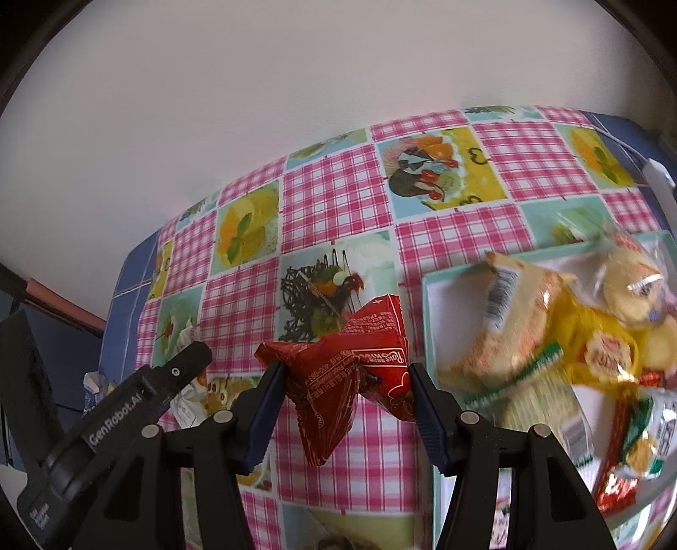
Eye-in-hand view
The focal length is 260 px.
I want the depth gap: how far behind the spot at 483,344 is the spot at 443,220? Answer: 8.7 centimeters
Between the spot at 224,314 and the spot at 386,195, what's the distance? Answer: 22.2 centimeters
Judge whether the spot at 544,426 lies more than 2.5 centimeters away from the camera. Answer: yes
closest to cam between the spot at 386,195 and the spot at 237,163? Answer: the spot at 386,195
Can you tell me whether the spot at 224,314 or the spot at 326,325 is closer to the camera? Answer: the spot at 326,325
How much is the distance from the spot at 483,344 to the spot at 443,220? Answer: 13.2 centimeters
